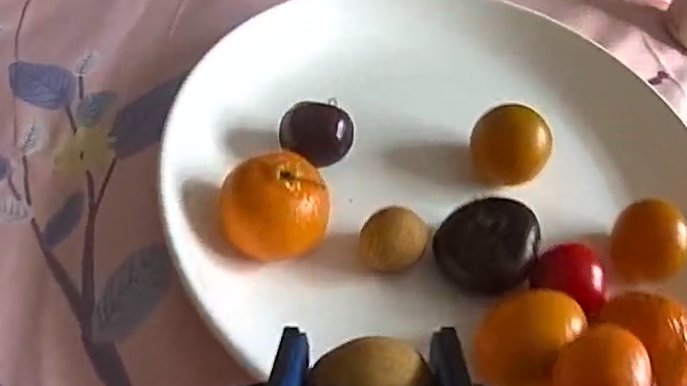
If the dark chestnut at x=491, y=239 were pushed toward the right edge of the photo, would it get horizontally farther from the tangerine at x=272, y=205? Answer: Yes
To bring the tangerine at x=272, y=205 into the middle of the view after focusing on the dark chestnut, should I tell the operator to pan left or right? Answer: Left
